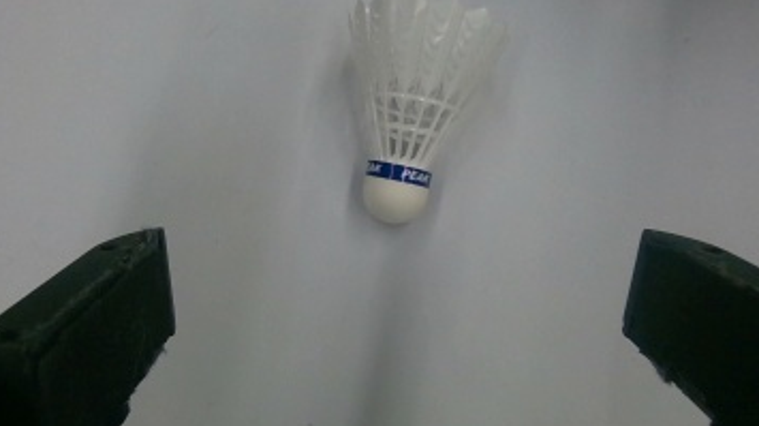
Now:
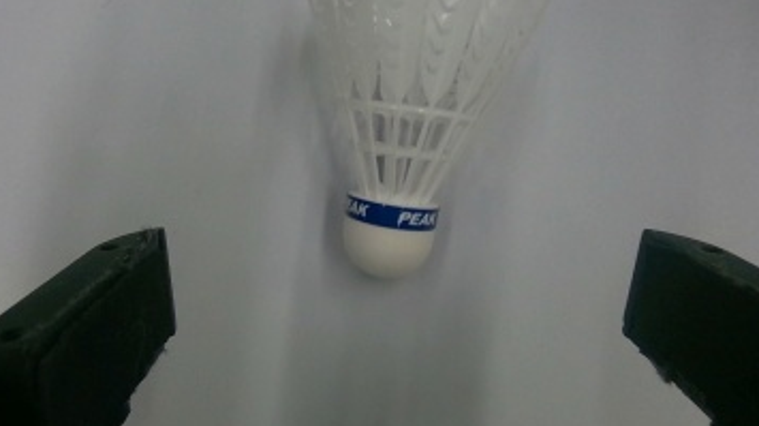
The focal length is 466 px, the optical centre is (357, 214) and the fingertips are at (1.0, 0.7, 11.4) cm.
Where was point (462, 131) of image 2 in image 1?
[448, 117]
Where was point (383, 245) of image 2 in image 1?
[390, 194]
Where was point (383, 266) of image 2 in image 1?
[390, 210]
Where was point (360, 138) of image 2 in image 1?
[378, 117]
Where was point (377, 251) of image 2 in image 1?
[385, 198]
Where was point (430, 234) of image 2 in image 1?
[426, 190]
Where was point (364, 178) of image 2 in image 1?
[379, 146]
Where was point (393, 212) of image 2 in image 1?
[399, 169]
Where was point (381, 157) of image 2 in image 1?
[392, 130]
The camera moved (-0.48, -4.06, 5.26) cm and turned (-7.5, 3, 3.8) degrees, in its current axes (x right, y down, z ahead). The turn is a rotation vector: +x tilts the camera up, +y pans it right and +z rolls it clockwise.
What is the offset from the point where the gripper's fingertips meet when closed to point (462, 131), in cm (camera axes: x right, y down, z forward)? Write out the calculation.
In image 1: (448, 117)
Lens distortion: small
Without the rotation = (448, 117) rotated by (7.5, -3, -3.8) degrees = (417, 47)
Parallax in y = 47 - 131 = -84 px
Pixels from centre = 47 - 214 = -167 px
Depth = (focal length · move down - pixels from centre · move ahead) / parallax = (466 · (-4.06) - (-167) · 5.26) / (-84) = (-1891.96 - (-878.42)) / (-84) = -1013.54 / (-84) = 12.1 cm
Right of the camera = (x - centre x) · depth / focal length = (462 - 357) · 12.1 / 466 = 2.7 cm
Down from the camera = (y - centre y) · depth / focal length = (131 - 214) · 12.1 / 466 = -2.2 cm
From the fingertips = (right, down, depth) - fingertips = (2.7, -2.2, 12.1) - (1.0, 0.7, 11.4) = (1.7, -2.9, 0.7) cm
Between the fingers? no
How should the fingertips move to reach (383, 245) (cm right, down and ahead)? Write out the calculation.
In image 1: (390, 194)
Lens distortion: small
Without the rotation = (390, 194) rotated by (7.5, -3, -3.8) degrees = (362, 131)
Parallax in y = 131 - 245 = -114 px
Pixels from centre = 131 - 214 = -83 px
Depth = (focal length · move down - pixels from centre · move ahead) / parallax = (466 · (-4.06) - (-83) · 5.26) / (-114) = (-1891.96 - (-436.58)) / (-114) = -1455.38 / (-114) = 12.8 cm
Right of the camera = (x - centre x) · depth / focal length = (383 - 357) · 12.8 / 466 = 0.7 cm
Down from the camera = (y - centre y) · depth / focal length = (245 - 214) · 12.8 / 466 = 0.9 cm
From the fingertips = (right, down, depth) - fingertips = (0.7, 0.9, 12.8) - (1.0, 0.7, 11.4) = (-0.3, 0.2, 1.4) cm
Between the fingers? maybe
